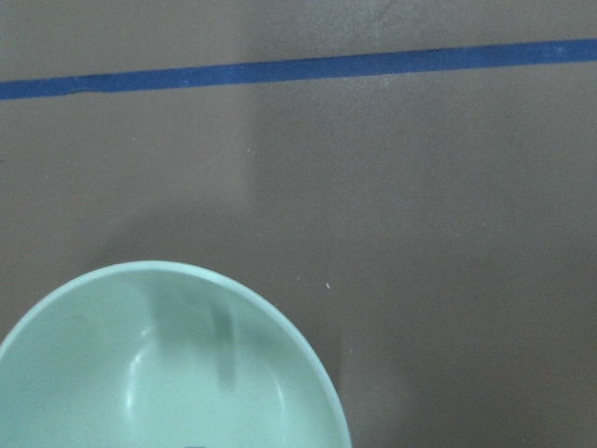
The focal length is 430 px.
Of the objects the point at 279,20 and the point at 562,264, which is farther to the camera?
the point at 279,20

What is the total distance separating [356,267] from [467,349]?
0.058 meters

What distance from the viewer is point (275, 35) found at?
0.674 ft

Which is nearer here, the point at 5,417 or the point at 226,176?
the point at 5,417

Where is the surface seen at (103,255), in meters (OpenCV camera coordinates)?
(-0.096, 0.016, 0.211)

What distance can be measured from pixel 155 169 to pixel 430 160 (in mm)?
129

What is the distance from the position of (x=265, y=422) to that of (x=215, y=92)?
0.499 ft

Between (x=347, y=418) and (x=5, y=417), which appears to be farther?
(x=347, y=418)

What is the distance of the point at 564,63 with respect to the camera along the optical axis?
186mm

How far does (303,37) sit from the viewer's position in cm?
20.3

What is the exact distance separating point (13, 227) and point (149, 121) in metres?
0.089

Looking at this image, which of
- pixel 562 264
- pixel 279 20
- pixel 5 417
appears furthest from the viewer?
pixel 279 20

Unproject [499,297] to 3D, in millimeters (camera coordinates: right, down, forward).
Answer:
(85, 32, 183)

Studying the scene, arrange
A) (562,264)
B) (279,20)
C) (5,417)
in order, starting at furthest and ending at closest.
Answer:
(279,20) → (562,264) → (5,417)

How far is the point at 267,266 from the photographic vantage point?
0.198 meters

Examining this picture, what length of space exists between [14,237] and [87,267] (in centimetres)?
4.3

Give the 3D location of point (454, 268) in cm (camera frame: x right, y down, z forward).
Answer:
(6.7, 2.0, 18.6)

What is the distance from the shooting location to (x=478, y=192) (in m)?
0.187

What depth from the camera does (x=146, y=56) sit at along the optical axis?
214mm

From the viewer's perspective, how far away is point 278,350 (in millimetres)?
183

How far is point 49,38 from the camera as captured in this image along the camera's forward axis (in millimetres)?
223

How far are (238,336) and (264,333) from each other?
13 millimetres

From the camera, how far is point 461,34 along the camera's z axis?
0.633 ft
